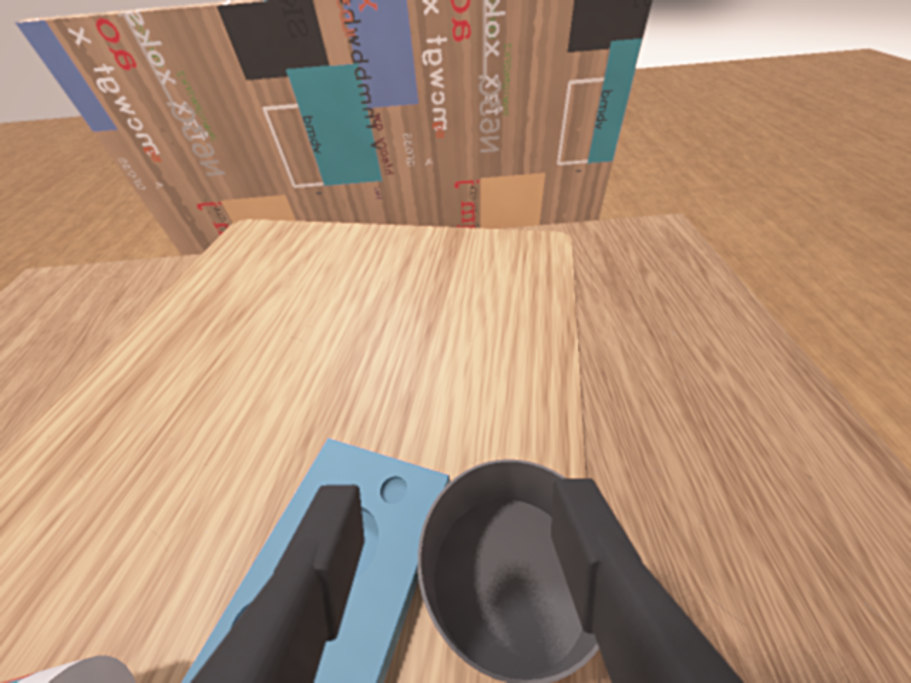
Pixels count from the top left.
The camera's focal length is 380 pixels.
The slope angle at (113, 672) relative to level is 90 degrees.
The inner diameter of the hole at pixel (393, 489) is 1.4 cm.
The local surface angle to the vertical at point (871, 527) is 90 degrees.
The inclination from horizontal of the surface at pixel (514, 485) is 89 degrees.
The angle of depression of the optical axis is 48 degrees.
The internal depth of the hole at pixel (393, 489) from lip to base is 0.3 cm.
